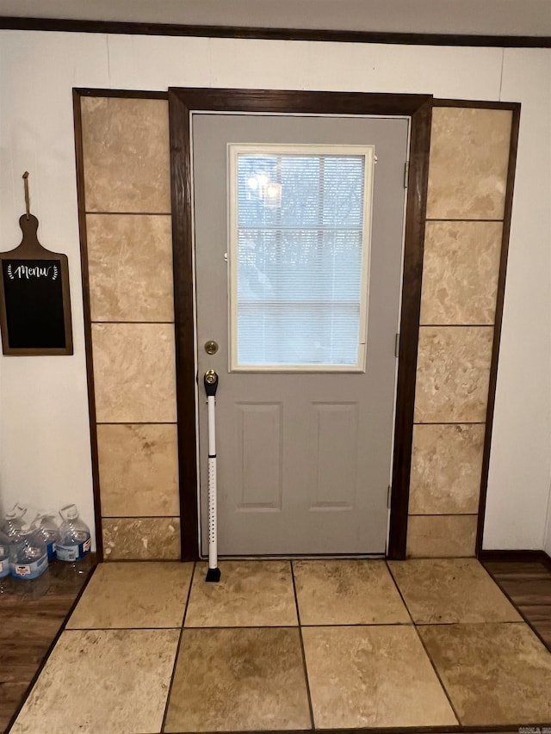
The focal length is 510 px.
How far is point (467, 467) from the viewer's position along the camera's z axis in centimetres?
239

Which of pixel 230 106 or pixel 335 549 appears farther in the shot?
pixel 335 549

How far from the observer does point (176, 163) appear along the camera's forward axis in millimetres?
2068

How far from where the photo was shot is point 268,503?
2.38 meters

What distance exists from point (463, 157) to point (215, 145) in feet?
3.40

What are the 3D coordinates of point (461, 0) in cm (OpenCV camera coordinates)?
(66, -130, 180)

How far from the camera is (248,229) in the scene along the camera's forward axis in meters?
2.15

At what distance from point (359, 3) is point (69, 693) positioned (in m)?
2.56

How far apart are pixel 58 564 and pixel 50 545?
93mm

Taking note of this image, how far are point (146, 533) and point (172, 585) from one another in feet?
0.90

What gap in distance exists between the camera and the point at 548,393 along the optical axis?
2348mm

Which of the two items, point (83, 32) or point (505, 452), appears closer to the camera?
point (83, 32)

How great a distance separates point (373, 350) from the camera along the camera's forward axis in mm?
2262

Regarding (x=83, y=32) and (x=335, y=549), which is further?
(x=335, y=549)

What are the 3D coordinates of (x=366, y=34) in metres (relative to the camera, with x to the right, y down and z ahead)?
(0.36, -1.32, 2.02)

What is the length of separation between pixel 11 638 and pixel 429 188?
2411 mm

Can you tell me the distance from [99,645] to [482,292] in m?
2.10

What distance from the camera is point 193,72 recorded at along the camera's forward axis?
6.67ft

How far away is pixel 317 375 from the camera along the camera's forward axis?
228 centimetres

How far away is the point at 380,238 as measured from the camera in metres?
2.17

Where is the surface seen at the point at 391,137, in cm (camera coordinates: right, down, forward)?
(48, -95, 211)
